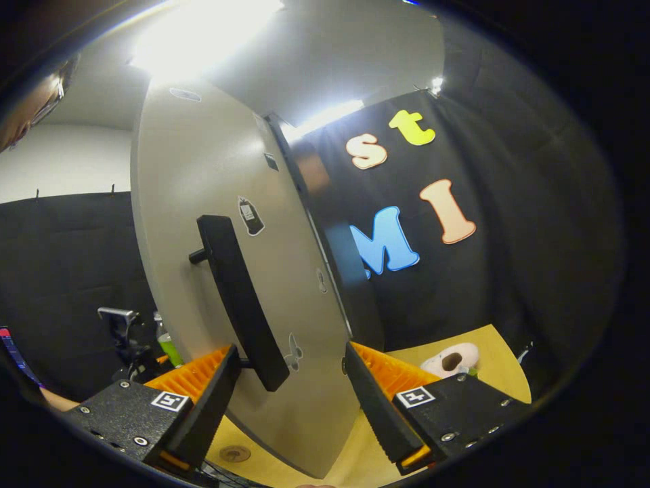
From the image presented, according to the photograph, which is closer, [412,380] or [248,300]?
[412,380]

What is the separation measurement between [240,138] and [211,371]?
33.7cm

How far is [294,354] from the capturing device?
20.8 centimetres

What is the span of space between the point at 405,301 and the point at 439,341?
243 mm

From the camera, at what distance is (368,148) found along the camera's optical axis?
3.206 ft

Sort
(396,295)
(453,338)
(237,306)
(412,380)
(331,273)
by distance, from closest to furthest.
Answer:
(412,380)
(237,306)
(331,273)
(453,338)
(396,295)

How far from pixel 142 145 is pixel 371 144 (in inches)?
41.66

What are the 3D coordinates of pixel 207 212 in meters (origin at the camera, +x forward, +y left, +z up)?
(0.167, 0.101, 0.032)

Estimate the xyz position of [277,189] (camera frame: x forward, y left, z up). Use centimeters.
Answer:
(33.6, 7.5, 10.1)

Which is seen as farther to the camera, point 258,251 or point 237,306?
point 258,251

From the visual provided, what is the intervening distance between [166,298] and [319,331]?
0.744 feet

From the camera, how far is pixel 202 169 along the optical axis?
0.577 ft

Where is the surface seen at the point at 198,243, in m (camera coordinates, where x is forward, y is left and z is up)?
(0.145, 0.096, 0.001)

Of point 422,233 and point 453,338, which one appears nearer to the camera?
point 453,338

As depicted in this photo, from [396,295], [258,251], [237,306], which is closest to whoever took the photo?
[237,306]

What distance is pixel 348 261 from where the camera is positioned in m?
0.500

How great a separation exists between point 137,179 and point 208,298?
11.3cm

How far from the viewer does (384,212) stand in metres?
0.889

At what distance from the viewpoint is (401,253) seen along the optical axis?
0.836m

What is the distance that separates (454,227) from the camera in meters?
0.793

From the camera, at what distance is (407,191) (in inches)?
34.79

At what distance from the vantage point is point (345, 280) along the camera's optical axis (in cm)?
43.2

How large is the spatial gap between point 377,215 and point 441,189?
0.327 metres
